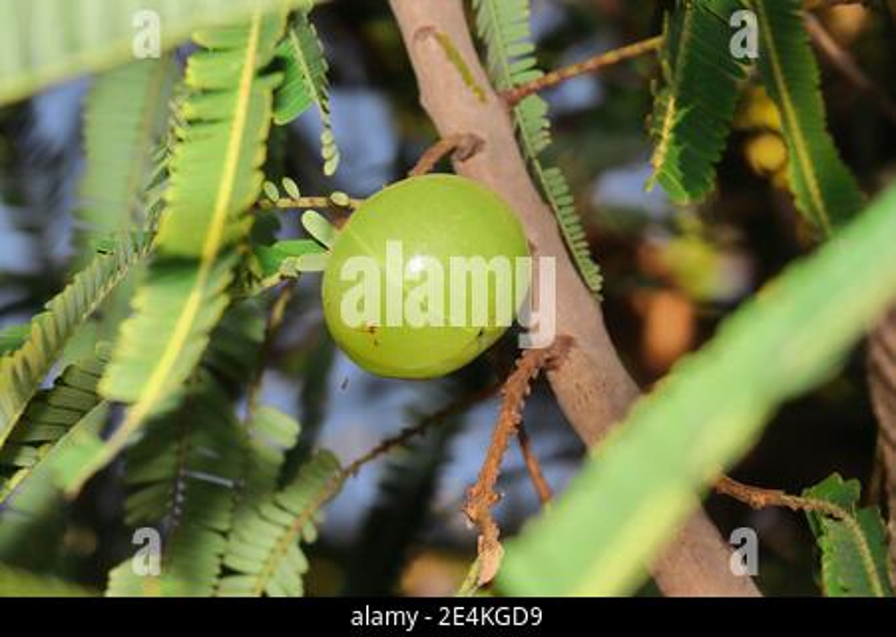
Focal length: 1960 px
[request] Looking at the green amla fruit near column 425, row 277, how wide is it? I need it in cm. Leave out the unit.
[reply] 3.3
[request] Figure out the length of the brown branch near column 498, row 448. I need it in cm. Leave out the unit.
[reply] 3.9
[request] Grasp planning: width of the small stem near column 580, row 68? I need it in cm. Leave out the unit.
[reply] 0.2
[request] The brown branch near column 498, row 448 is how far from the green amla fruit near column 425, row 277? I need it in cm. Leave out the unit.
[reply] 2.8
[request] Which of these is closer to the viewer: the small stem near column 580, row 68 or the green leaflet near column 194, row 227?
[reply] green leaflet
